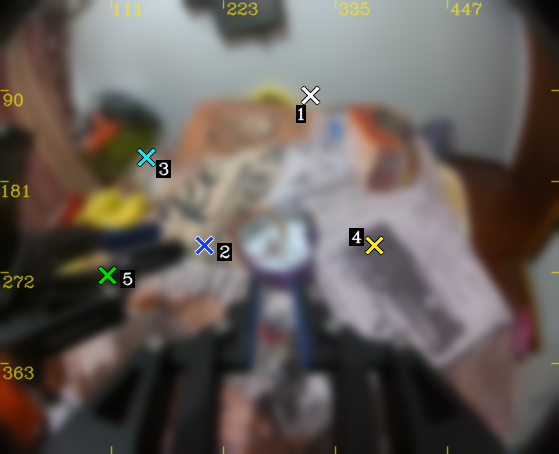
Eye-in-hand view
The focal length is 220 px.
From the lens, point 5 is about 0.085m away.
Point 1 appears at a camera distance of 1.205m.
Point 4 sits 0.235m from the camera.
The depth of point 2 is 0.278m.
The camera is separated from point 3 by 1.002m.
